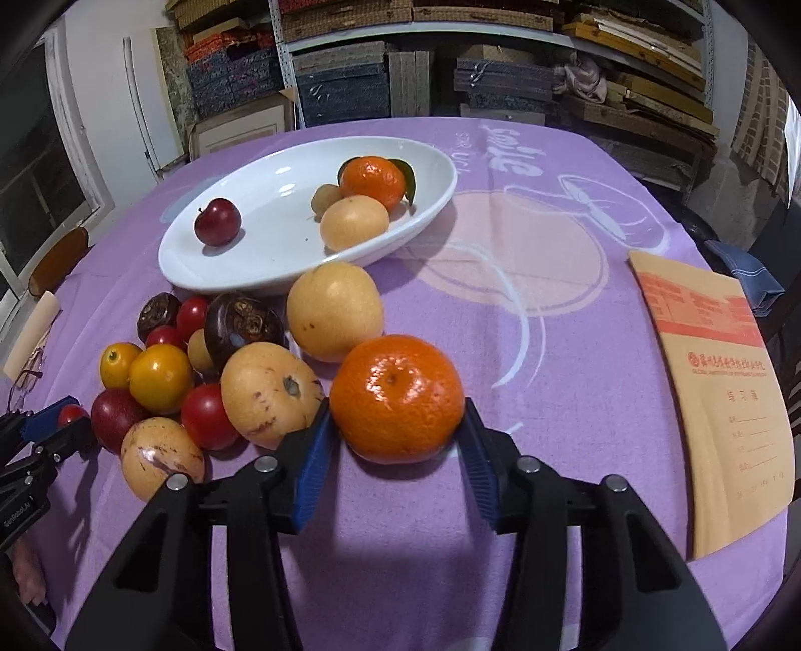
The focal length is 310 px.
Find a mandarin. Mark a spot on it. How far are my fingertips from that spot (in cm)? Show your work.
Where the fingertips would meet: at (398, 414), depth ~ 12.9 cm
Mandarin: at (397, 398), depth ~ 9.5 cm
Ahead = object depth - fingertip depth = 9.5 - 12.9 = -3.4 cm
Right of the fingertips ~ -0.1 cm
Down from the fingertips ~ -1.5 cm
Straight-line distance = sqrt(ahead**2 + right**2 + down**2) = sqrt((-3.4)**2 + (-0.1)**2 + (-1.5)**2) = 3.7 cm
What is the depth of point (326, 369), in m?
0.15
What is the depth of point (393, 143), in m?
0.28
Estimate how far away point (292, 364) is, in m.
0.11
